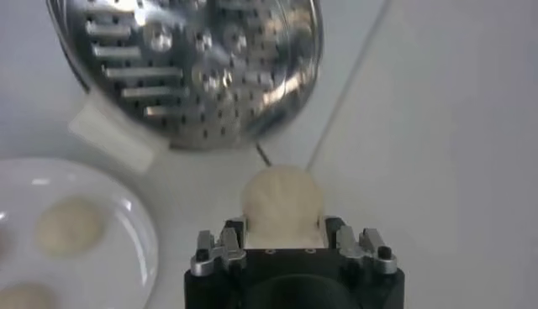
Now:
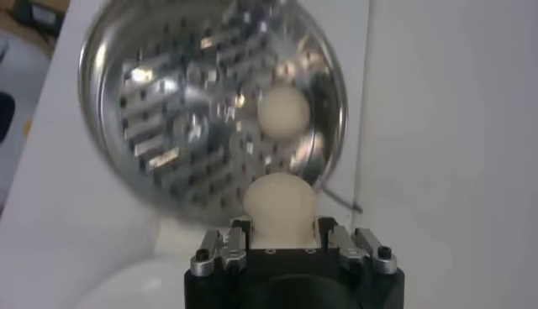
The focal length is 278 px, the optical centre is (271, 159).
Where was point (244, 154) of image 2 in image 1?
[202, 87]
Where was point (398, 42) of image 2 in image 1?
[386, 71]
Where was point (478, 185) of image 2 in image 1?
[406, 226]
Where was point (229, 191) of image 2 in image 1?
[174, 115]
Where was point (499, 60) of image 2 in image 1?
[461, 127]
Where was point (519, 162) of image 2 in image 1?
[445, 219]
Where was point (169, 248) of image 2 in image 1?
[90, 160]
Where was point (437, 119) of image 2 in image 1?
[393, 153]
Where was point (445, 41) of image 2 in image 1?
[424, 90]
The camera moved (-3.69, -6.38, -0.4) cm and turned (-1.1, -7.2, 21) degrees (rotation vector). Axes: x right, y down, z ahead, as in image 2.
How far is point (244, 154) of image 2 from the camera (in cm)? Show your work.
In image 1: (202, 87)
Lens distortion: small
Without the rotation = (202, 87) rotated by (1.1, 7.2, -21) degrees = (216, 106)
Shift in y = 106 - 154 = -48 px
Pixels from centre = 106 - 159 = -53 px
Depth = (focal length * move down - pixels from centre * move ahead) / shift = (278 * (-6.38) - (-53) * (-0.4)) / (-48) = (-1773.64 - 21.2) / (-48) = -1794.84 / (-48) = 37.4 cm
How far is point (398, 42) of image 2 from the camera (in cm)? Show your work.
In image 1: (386, 71)
Lens distortion: small
Without the rotation = (386, 71) rotated by (1.1, 7.2, -21) degrees = (386, 16)
Shift in y = 16 - 42 = -26 px
Pixels from centre = 16 - 159 = -143 px
Depth = (focal length * move down - pixels from centre * move ahead) / shift = (278 * (-6.38) - (-143) * (-0.4)) / (-26) = (-1773.64 - 57.2) / (-26) = -1830.84 / (-26) = 70.4 cm
